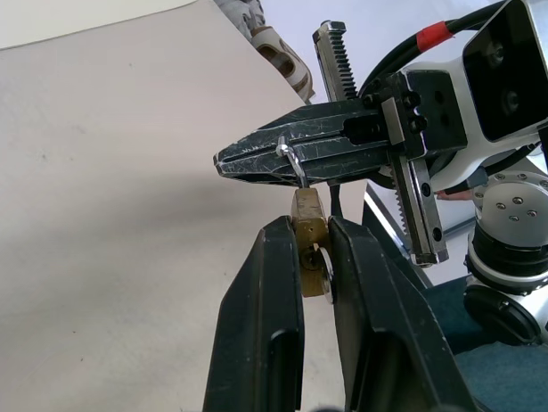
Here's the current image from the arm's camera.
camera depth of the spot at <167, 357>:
8.6 in
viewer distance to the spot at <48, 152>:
9.1 in
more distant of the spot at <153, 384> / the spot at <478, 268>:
the spot at <478, 268>
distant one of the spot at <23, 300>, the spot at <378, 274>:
the spot at <23, 300>
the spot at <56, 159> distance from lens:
9.2 in
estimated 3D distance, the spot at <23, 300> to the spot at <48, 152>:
3.9 in
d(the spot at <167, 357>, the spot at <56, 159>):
5.9 in
